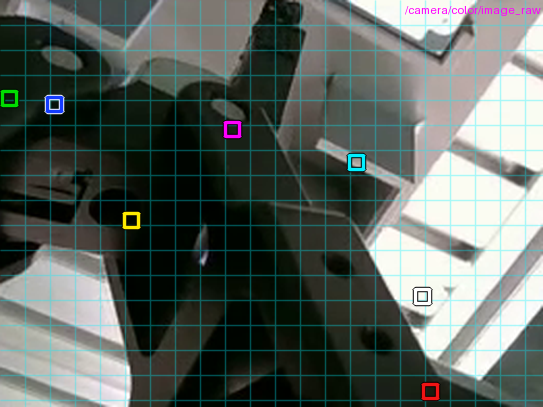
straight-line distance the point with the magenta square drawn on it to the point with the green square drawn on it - 1 inch
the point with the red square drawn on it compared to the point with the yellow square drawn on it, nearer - the point with the red square drawn on it
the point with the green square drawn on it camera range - 4 inches
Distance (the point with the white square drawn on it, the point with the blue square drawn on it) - 10 inches
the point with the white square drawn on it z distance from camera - 13 inches
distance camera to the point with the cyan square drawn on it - 10 inches
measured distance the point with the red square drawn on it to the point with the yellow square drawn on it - 2 inches
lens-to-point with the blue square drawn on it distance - 4 inches
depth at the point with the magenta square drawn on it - 4 inches
